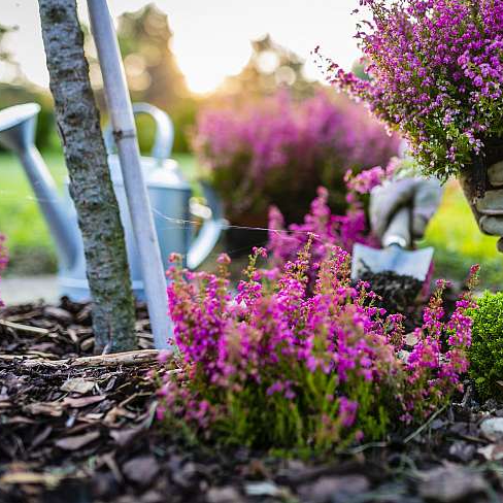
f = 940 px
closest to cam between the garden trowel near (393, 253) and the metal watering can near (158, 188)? The garden trowel.
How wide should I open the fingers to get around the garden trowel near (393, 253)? 8.7 cm.
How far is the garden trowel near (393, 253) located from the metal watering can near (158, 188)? 34.4 cm.
